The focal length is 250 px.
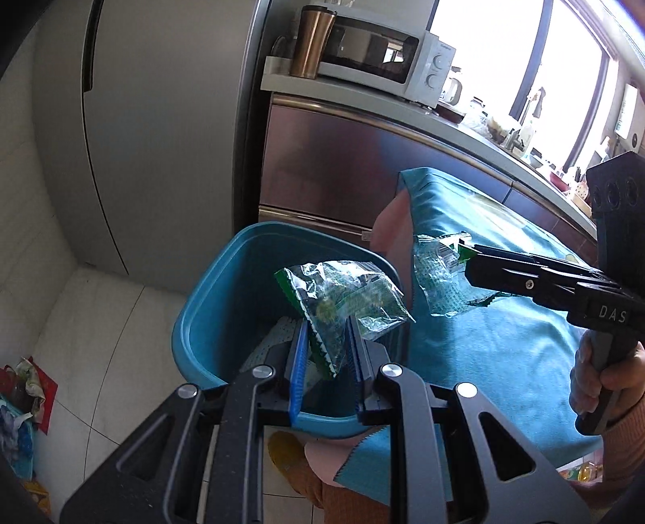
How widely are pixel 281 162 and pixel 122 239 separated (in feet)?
2.11

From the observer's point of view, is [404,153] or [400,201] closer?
[400,201]

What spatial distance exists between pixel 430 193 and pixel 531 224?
0.28 m

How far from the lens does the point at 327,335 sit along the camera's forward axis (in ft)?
0.39

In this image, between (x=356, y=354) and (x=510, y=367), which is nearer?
(x=356, y=354)

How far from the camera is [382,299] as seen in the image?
5.67 inches

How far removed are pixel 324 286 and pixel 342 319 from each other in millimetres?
20

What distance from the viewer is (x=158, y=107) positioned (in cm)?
38.5

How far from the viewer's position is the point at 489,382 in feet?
0.44

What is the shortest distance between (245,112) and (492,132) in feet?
3.52

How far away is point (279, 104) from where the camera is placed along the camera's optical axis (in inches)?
19.23

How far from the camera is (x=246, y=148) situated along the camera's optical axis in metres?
0.54

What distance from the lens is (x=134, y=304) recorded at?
2.575ft

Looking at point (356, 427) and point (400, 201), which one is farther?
point (400, 201)

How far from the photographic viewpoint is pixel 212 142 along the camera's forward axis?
1.522ft

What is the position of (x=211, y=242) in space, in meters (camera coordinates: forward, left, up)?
(0.674, 0.333, 0.053)

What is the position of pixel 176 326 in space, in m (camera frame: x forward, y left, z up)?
(0.172, 0.121, -0.054)
